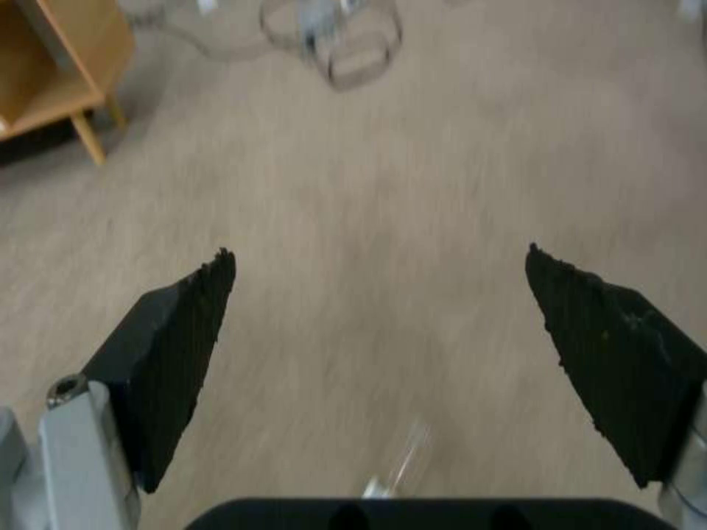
point [582, 428] observed depth: 45.0 centimetres.
z offset point [166, 71] from point [364, 379]: 86.9 centimetres.
point [243, 358] z distance from camera: 63.8 centimetres.
